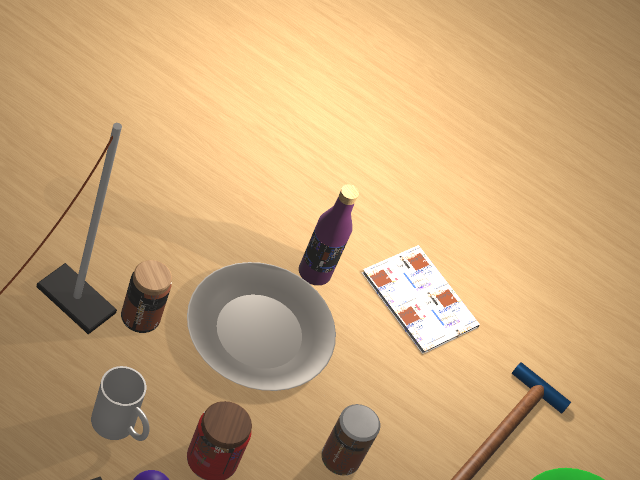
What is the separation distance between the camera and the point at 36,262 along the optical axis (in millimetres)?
2631

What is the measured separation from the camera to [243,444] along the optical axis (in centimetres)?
240.6

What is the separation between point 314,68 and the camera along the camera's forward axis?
10.030 ft

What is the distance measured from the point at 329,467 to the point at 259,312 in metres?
0.308

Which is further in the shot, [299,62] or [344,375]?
[299,62]

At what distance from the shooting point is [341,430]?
8.049 feet

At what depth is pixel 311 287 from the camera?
2.715 metres

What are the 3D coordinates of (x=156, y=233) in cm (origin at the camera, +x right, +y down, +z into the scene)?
(-28.2, -1.1, 272.8)

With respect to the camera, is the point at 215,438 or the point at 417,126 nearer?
the point at 215,438

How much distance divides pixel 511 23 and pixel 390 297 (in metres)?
0.802

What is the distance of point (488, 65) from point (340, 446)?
102.7 centimetres

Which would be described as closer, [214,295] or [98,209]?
[98,209]

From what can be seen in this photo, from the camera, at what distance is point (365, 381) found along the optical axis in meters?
2.657

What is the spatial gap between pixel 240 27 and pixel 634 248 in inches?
34.16

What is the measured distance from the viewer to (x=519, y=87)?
3171mm

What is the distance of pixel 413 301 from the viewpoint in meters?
2.769

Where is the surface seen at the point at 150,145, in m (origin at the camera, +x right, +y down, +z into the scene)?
(-0.305, -0.170, 2.840)
